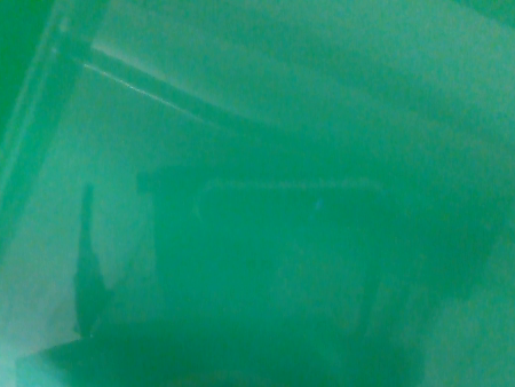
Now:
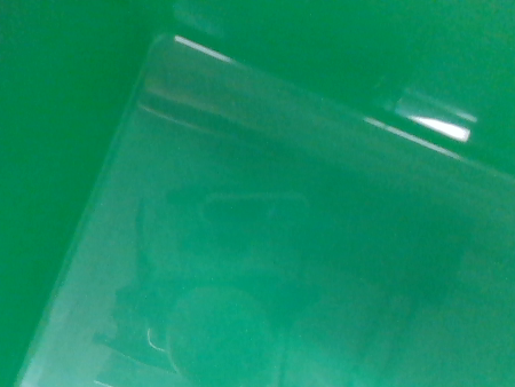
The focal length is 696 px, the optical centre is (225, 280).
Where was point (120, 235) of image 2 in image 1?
[82, 145]
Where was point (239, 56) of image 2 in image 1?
out of view
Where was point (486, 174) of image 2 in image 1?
out of view
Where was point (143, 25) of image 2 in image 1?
out of view
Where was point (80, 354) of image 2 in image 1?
[10, 362]
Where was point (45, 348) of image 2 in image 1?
out of view
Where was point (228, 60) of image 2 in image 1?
out of view
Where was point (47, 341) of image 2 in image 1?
out of view
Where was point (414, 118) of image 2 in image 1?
out of view
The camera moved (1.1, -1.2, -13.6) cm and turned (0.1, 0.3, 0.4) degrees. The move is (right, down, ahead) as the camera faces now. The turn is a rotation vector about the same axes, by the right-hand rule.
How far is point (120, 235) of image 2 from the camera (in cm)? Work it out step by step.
In image 1: (82, 145)
Lens distortion: small
With the camera's turn undone = (82, 145) rotated by (-0.1, -0.3, -0.4) degrees = (77, 147)
Disparity in y = 147 - 235 = -88 px
Pixels from centre = 147 - 280 = -133 px
Depth = (focal length * move down - pixels from centre * move ahead) / disparity = (696 * (-1.2) - (-133) * (-13.6)) / (-88) = (-835.2 - 1808.8) / (-88) = -2644 / (-88) = 30.0 cm
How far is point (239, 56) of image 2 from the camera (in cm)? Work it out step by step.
In image 1: out of view, so can't triangulate
Depth by eye: about 29.1 cm
